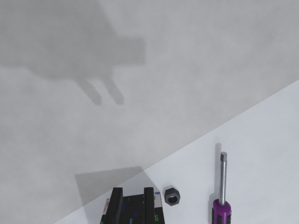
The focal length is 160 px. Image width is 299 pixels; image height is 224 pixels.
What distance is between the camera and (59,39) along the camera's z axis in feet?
0.532

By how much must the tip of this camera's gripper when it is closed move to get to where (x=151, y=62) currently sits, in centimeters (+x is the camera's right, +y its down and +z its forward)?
(1.5, -11.4, 6.0)

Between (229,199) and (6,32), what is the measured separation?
1.128ft

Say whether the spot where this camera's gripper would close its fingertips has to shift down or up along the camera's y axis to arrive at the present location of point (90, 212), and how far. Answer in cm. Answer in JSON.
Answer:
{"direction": "down", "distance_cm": 8.5}

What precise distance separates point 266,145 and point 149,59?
0.190 metres

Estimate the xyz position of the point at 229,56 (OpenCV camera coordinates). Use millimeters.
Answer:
(90, -62, 176)

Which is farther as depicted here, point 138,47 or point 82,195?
point 82,195

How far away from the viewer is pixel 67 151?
0.640 ft

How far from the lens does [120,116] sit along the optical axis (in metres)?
0.187

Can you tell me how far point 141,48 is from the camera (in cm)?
16.8

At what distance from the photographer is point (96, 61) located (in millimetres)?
170

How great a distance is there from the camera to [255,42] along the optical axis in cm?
17.3

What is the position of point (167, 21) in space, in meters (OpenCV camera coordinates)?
(0.019, -0.095, 0.163)

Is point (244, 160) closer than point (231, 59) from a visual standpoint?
No

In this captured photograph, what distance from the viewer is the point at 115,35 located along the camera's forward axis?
6.45 inches

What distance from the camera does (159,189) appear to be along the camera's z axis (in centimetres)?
21.6

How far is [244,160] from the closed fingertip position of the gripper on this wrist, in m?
0.173

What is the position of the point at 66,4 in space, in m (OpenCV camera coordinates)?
(-0.082, -0.108, 0.154)

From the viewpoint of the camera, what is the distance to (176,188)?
218 mm

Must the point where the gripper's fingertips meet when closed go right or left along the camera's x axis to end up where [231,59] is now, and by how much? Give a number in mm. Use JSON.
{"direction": "right", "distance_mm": 105}

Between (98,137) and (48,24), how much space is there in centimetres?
13.3

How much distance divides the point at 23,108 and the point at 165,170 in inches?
7.44

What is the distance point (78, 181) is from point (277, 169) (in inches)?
10.84

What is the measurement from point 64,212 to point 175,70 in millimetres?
244

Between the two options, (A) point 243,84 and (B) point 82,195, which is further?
(B) point 82,195
